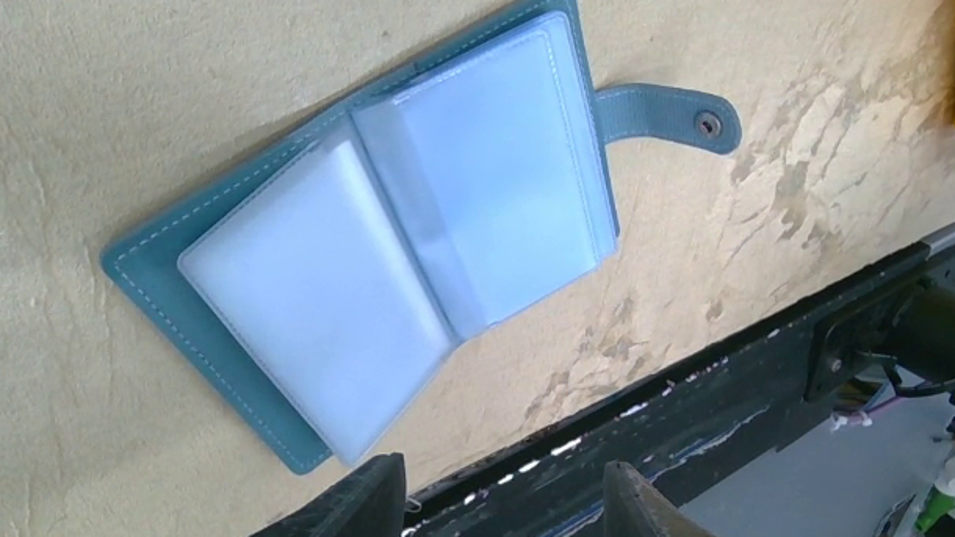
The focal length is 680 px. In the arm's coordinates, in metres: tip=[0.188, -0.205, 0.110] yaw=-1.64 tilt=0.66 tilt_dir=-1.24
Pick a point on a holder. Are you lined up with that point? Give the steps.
Holder: at (382, 277)
Where the gripper would land if lowered straight down: (348, 309)
Gap right in the picture ≈ 0.016 m
Gap up in the picture ≈ 0.003 m
Picture right, in the arm's axes = (cos(yaw), sin(yaw)) = (cos(-1.64), sin(-1.64)) = (-0.069, -0.998)
Picture up, in the arm's axes = (-sin(yaw), cos(yaw)) = (0.998, -0.069)
Move = gap right × picture right + gap up × picture up = 0.016 × (-0.069, -0.998) + 0.003 × (0.998, -0.069) = (0.002, -0.016) m
Target = tip + move = (0.188, -0.205) + (0.002, -0.016) = (0.190, -0.221) m
Distance to move = √(0.002² + (-0.016)²) = 0.016 m
Lined up (within 0.02 m)? 0.016 < 0.02, so yes
